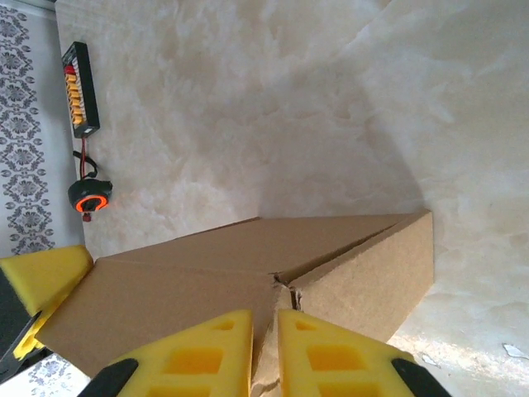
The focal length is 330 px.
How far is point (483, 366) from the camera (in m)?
0.201
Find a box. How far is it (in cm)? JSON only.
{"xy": [355, 272], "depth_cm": 13.0}
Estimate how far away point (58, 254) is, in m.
0.181
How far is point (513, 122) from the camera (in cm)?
17.9
